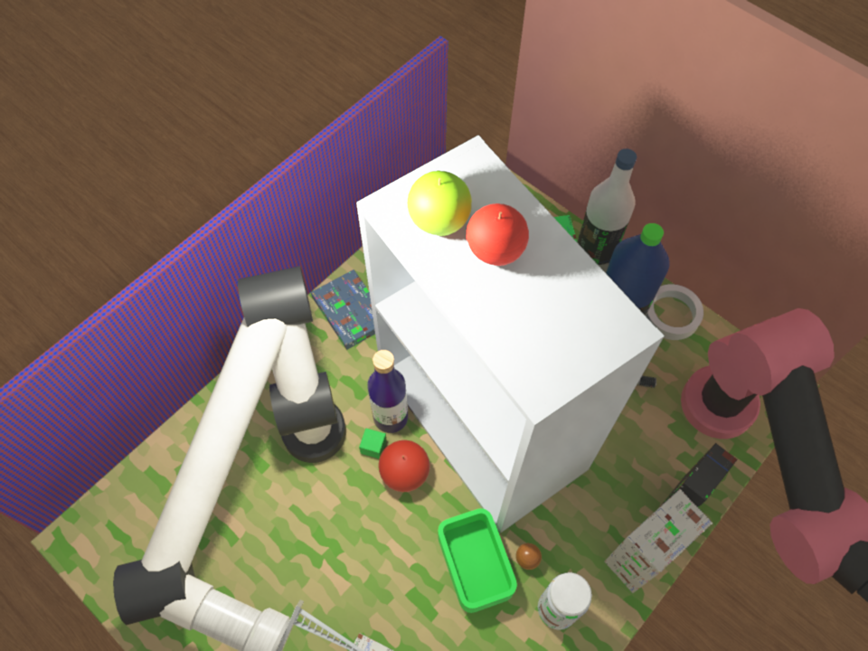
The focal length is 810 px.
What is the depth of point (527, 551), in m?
1.239
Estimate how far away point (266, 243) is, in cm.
144.8
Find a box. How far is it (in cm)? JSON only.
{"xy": [657, 541], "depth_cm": 111.8}
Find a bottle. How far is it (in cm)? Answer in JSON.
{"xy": [387, 394], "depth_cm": 123.4}
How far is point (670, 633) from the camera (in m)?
2.004
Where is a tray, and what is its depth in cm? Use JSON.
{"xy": [476, 560], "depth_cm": 126.9}
